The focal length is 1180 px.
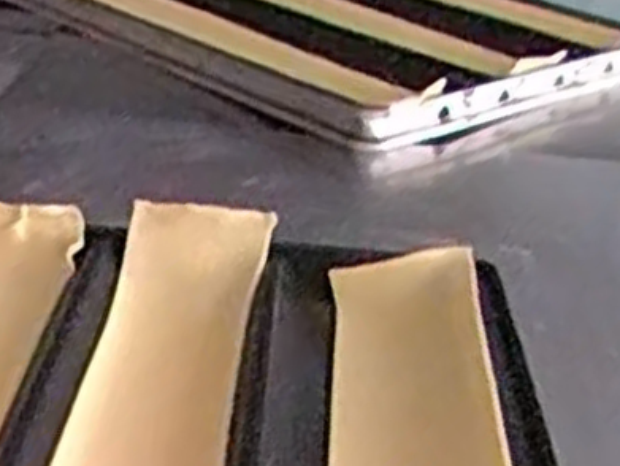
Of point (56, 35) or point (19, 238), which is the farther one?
point (56, 35)

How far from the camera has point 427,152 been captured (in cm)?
86.3

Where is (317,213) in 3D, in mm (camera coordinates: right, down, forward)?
(5, -14, 823)

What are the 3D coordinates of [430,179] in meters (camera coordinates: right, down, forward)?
(0.087, -0.039, 0.862)

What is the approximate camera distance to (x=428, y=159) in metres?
0.863

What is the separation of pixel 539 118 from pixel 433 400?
467 mm

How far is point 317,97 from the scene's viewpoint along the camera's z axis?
88.1 cm

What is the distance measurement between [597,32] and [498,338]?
1.798ft

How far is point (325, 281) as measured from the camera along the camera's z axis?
593 millimetres

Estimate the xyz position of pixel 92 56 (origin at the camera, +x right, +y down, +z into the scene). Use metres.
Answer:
(-0.193, -0.158, 1.033)

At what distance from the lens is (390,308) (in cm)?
57.0

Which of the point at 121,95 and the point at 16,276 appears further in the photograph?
the point at 121,95

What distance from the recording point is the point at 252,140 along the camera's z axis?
0.887 m

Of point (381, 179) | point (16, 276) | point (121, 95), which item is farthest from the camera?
point (121, 95)

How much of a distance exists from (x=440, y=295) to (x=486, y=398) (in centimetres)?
9.1

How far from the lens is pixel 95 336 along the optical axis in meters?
0.515

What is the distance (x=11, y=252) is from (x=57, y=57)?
0.498 meters

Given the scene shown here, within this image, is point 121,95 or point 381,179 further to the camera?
point 121,95

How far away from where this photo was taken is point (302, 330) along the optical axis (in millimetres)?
555

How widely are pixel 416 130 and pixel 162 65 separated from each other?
0.812 feet

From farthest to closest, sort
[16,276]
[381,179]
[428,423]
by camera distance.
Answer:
[381,179] > [16,276] > [428,423]

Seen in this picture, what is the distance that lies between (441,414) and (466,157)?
418mm

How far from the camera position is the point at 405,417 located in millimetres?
491
